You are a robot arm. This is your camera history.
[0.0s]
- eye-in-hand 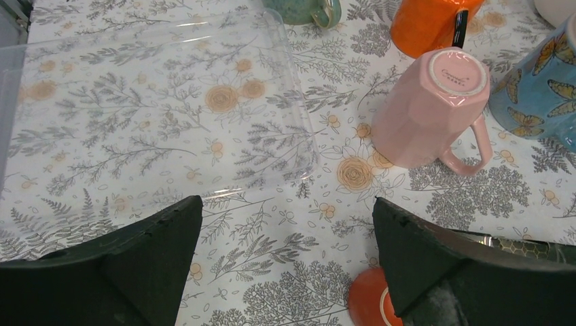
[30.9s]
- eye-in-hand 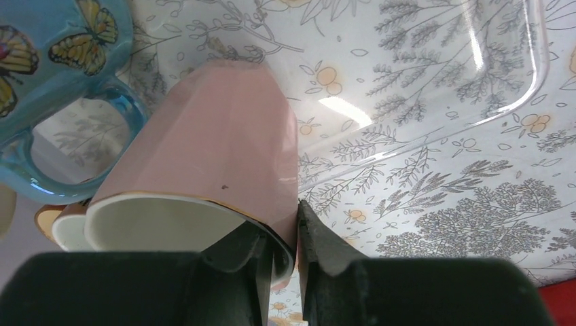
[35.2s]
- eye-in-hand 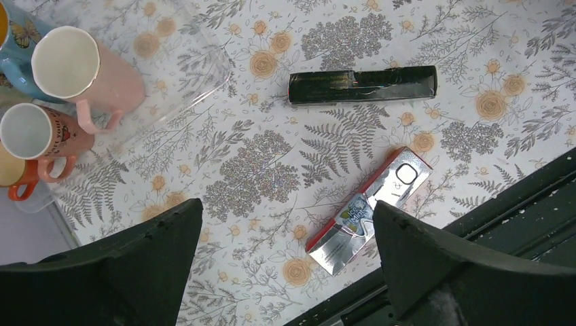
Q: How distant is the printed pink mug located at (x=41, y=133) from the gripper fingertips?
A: I'd put it at 395 mm.
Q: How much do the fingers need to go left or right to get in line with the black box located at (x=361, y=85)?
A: Roughly 93 mm right.
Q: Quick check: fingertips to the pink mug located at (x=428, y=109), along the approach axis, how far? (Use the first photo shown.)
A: 110 mm from the fingertips.
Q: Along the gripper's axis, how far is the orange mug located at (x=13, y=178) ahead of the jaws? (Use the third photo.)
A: 156 mm forward.
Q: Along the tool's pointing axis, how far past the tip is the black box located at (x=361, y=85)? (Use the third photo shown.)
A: Close to 235 mm.
